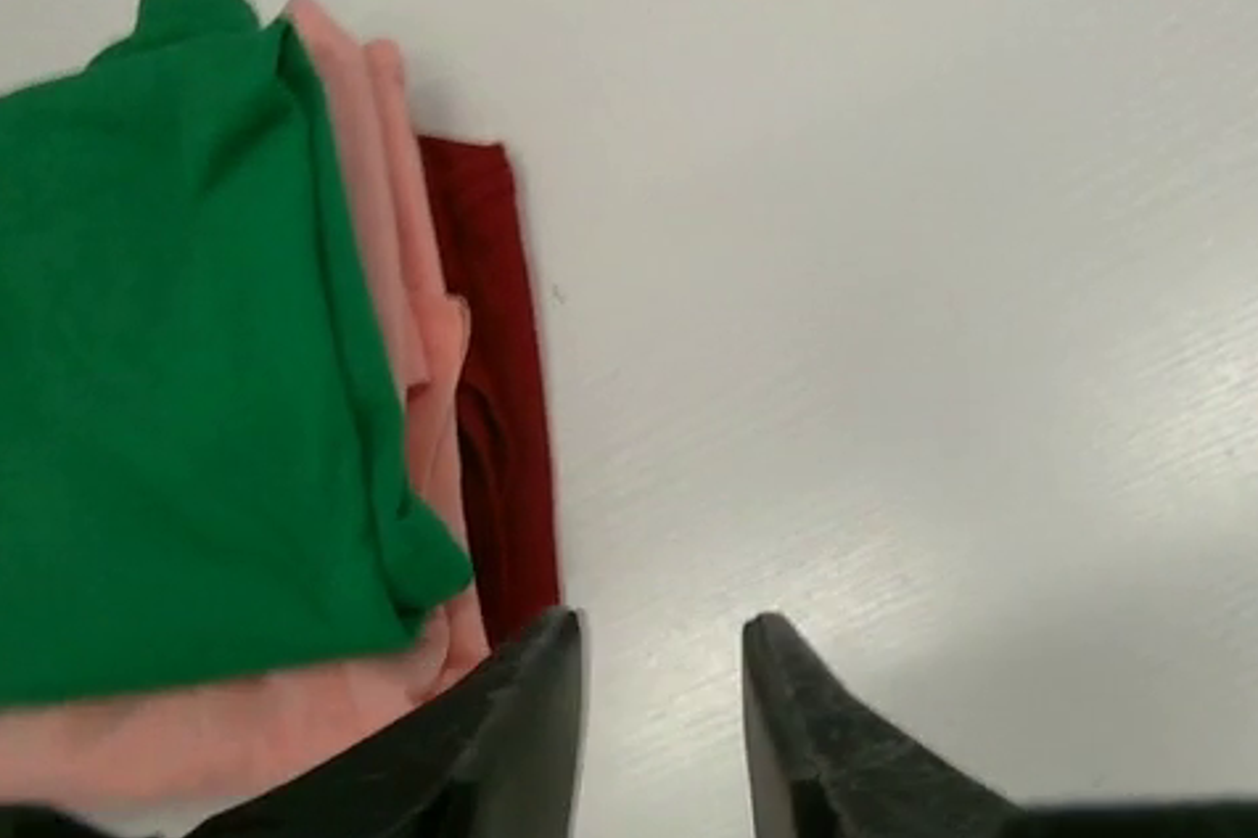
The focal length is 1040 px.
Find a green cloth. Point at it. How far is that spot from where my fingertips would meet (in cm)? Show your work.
Where the fingertips would meet: pixel (656, 627), depth ≈ 14.9 cm
Green cloth: pixel (128, 479), depth ≈ 30.2 cm
Ahead = object depth − fingertip depth = 30.2 − 14.9 = 15.3 cm
Right of the fingertips ≈ -16.2 cm
Down from the fingertips ≈ -2.6 cm
Distance = √(ahead² + right² + down²) = √(15.3² + (-16.2)² + (-2.6)²) = 22.4 cm
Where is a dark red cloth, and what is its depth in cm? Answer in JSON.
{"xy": [469, 175], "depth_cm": 35.2}
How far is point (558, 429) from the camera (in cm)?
34.5
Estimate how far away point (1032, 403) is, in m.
0.309
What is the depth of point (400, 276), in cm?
31.5
